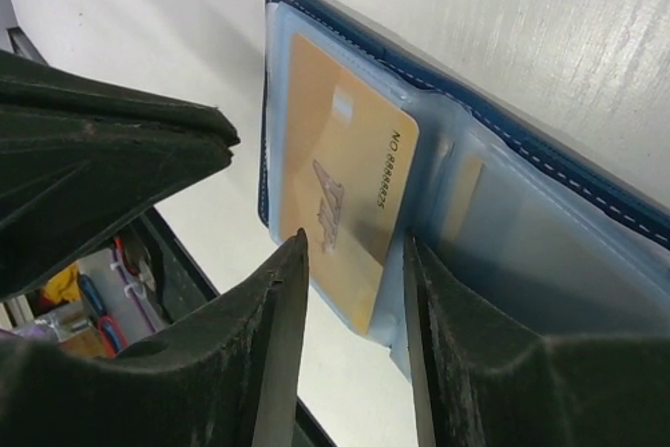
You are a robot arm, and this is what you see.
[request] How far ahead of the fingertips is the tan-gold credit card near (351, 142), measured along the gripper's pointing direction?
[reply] 0.7 inches.
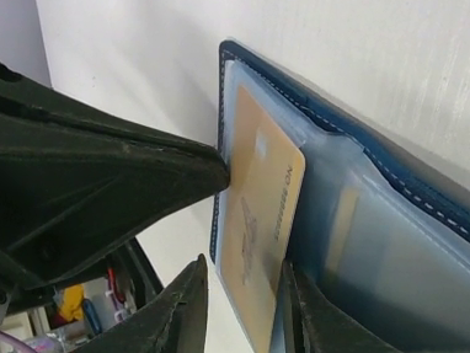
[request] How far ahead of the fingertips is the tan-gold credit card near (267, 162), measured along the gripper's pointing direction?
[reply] 0.9 inches.
